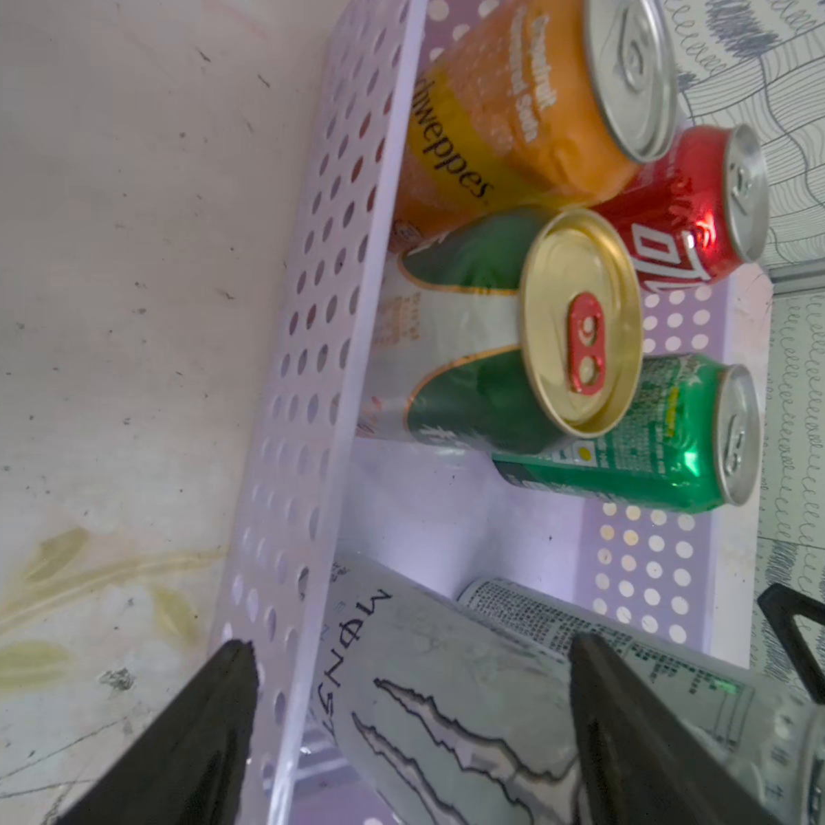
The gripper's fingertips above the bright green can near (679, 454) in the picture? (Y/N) N.
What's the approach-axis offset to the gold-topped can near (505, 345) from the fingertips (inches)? 1.7 in.
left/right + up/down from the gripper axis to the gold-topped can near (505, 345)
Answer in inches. Right 0.9 in / up 1.9 in.
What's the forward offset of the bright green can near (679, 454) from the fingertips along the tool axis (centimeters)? 8.2 cm.
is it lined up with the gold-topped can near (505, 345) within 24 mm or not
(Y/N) N.
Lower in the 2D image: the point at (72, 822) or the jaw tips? The point at (72, 822).
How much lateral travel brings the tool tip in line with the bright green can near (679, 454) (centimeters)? Right 9.8 cm.
